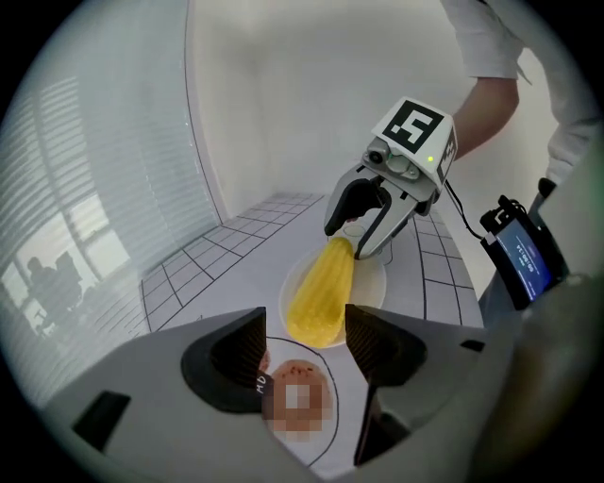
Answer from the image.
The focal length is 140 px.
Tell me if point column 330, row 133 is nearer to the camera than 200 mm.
No
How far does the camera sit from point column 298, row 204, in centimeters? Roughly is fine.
47 cm
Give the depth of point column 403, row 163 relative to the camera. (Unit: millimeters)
123 mm
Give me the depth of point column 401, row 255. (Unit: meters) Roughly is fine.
0.21 m
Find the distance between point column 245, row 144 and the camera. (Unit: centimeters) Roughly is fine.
44 cm
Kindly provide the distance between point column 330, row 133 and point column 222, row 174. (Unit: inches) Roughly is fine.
15 in
